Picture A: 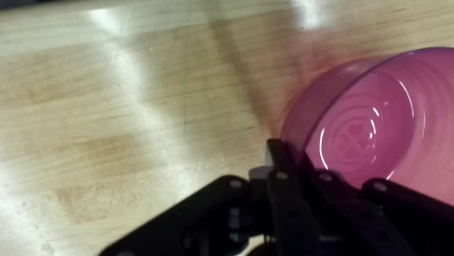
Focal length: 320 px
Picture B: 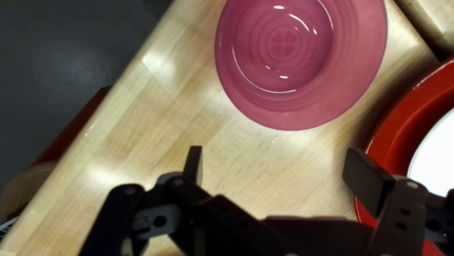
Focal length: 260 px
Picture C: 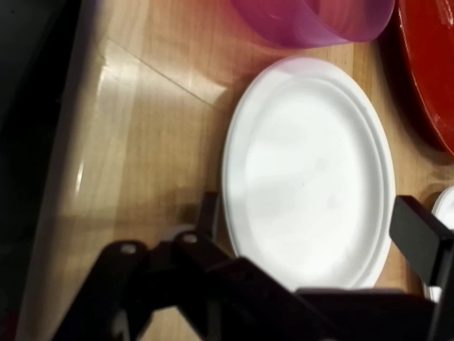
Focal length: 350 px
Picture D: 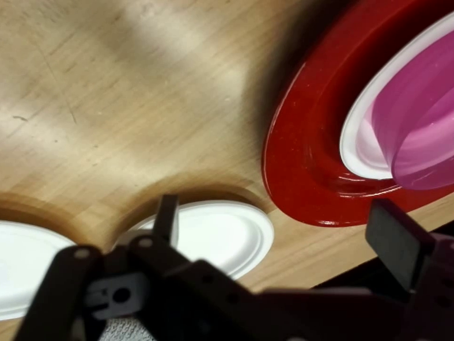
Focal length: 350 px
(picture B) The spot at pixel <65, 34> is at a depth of 110 centimetres.
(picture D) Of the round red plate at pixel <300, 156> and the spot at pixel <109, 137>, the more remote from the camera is the round red plate at pixel <300, 156>.
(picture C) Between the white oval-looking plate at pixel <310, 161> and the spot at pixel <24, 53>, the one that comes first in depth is the white oval-looking plate at pixel <310, 161>.
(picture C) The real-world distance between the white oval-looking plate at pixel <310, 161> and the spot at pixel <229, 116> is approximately 7 centimetres.
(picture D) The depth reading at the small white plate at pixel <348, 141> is 25 centimetres.
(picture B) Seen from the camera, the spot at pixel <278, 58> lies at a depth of 22 centimetres.
